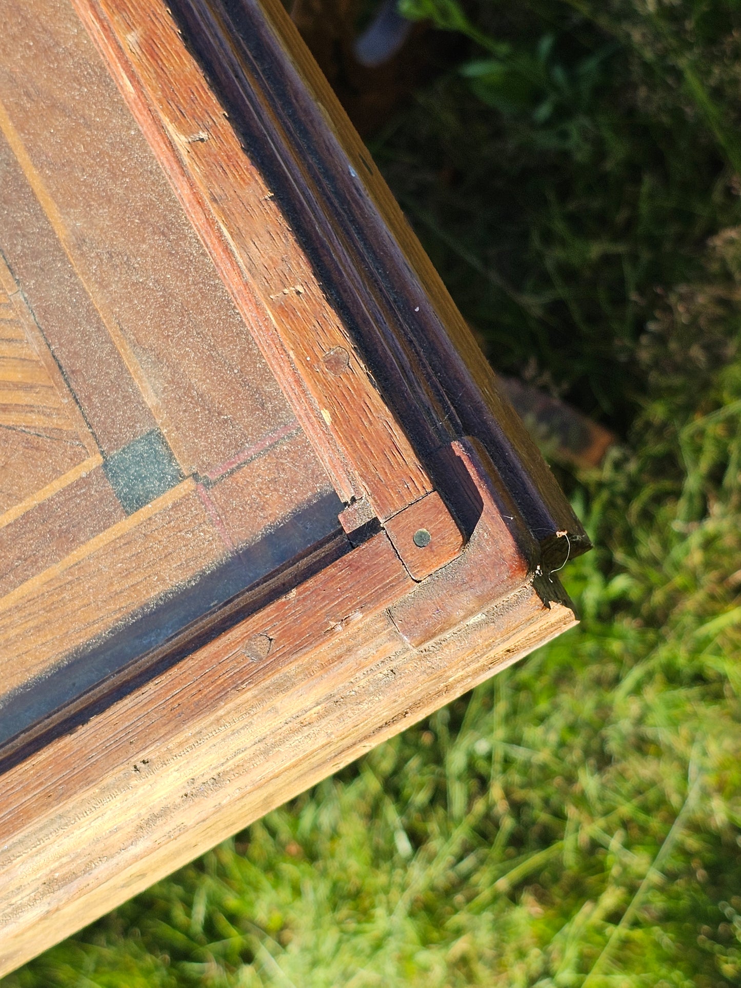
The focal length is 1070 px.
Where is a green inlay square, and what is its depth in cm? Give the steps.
Location: (142, 470)
Edges: (118, 498), (166, 441)
Span in the image = sqrt((166 - 118)^2 + (498 - 441)^2) = 75 px
True span ≈ 1.9 cm
Distance = focal length * true span / span in the image = 1070 * 1.9 / 75 = 27.1 cm
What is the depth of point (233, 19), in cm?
27.0
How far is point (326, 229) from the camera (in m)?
0.256
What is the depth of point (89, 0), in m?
0.262
